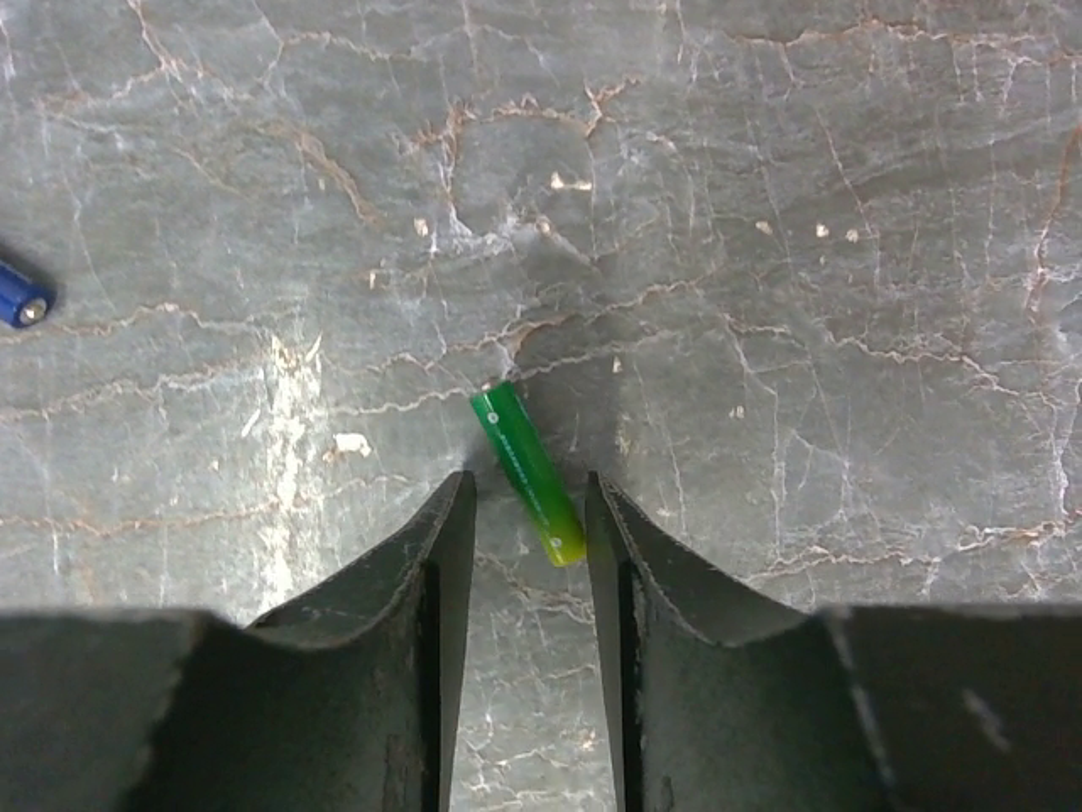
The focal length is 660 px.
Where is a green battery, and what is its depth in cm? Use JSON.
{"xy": [528, 474], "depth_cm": 14.7}
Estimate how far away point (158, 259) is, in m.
0.144
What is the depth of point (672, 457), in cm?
15.4
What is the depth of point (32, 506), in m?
0.150
